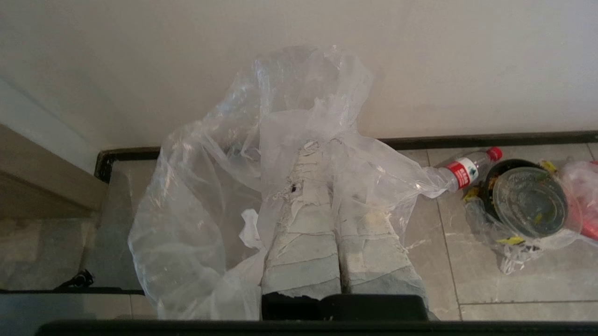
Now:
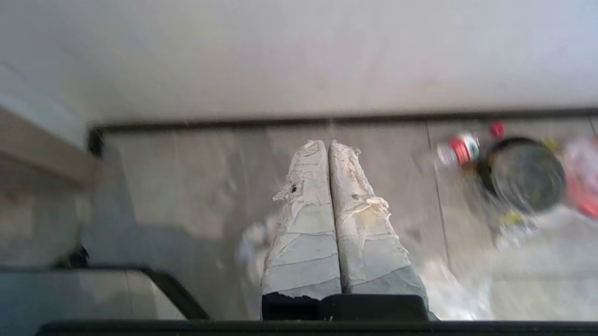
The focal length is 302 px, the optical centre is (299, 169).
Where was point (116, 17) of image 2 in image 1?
[131, 51]
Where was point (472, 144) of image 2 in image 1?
[471, 168]
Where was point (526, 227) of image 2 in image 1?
[530, 250]
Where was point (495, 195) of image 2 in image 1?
[497, 217]
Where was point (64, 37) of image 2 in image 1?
[82, 69]
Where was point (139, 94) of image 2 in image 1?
[148, 121]
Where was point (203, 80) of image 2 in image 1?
[210, 108]
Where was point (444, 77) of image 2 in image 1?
[440, 103]
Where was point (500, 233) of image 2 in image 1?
[504, 256]
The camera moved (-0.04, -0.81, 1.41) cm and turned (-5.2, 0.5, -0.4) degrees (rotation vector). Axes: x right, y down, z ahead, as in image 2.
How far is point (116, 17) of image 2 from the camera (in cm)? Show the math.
Same point in image 1: (131, 51)
Lens distortion: small
Without the rotation = (131, 51) rotated by (5.2, -0.5, 0.4) degrees = (121, 16)
Parallax in x = 121 - 116 = 5 px, too small to triangulate
Depth ≈ 42.1 cm
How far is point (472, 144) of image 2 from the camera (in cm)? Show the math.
Same point in image 1: (471, 168)
Lens distortion: small
Without the rotation = (471, 168) rotated by (5.2, -0.5, 0.4) degrees = (468, 142)
Parallax in x = 468 - 472 = -4 px, too small to triangulate
Depth ≈ 65.5 cm
